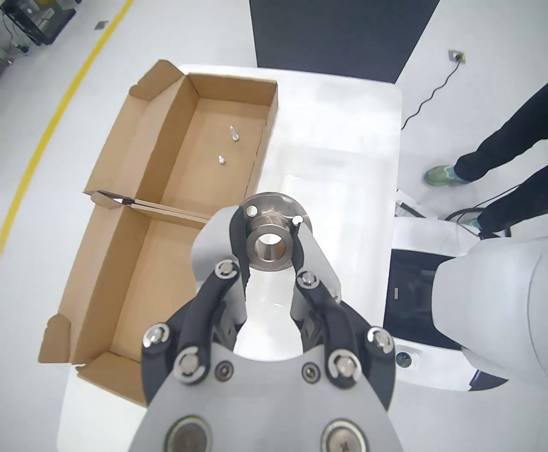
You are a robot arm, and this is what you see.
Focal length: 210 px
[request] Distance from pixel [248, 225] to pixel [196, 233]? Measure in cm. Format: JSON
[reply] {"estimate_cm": 32.7}
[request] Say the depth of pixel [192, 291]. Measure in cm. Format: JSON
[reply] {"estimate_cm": 40.6}
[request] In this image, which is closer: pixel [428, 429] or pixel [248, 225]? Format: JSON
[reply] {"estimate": "pixel [248, 225]"}
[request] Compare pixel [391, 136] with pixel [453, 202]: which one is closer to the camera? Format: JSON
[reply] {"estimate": "pixel [391, 136]"}
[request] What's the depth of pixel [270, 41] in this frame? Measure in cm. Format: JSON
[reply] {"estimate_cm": 96.3}
